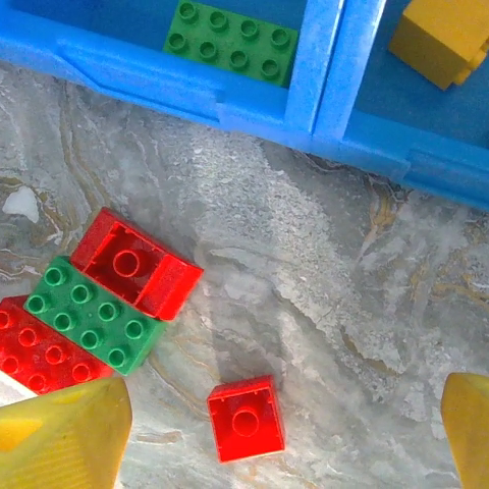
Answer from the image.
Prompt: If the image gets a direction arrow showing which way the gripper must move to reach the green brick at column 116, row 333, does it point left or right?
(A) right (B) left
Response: (B) left

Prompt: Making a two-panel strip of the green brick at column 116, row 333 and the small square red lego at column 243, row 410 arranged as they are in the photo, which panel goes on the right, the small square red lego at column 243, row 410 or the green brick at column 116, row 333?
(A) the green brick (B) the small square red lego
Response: (B) the small square red lego

